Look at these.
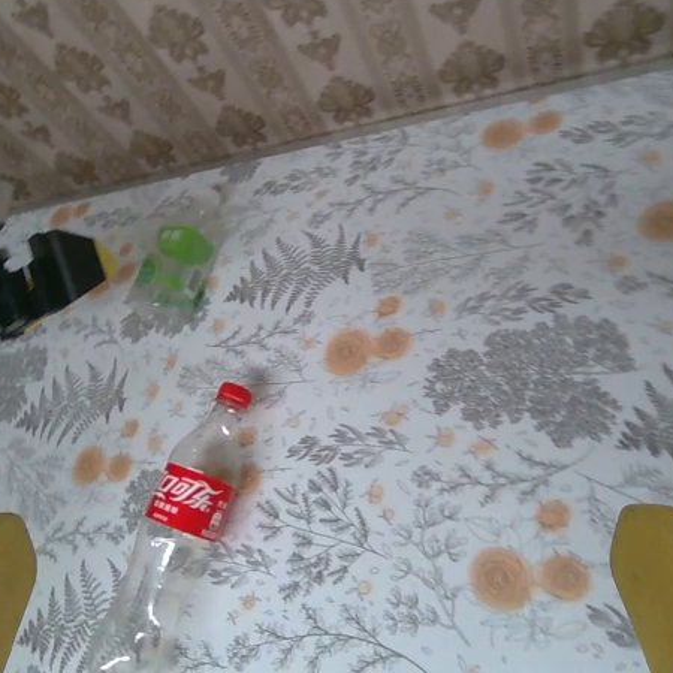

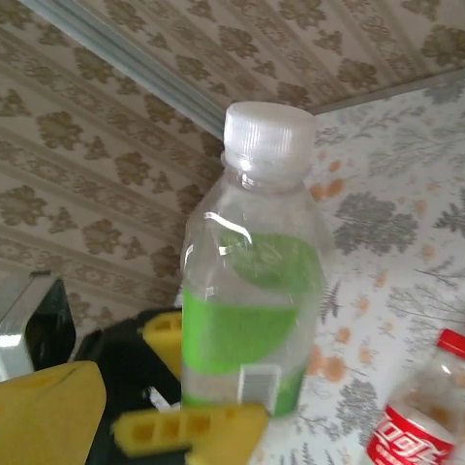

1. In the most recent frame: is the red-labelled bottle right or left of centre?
right
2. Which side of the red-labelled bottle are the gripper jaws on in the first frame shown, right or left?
right
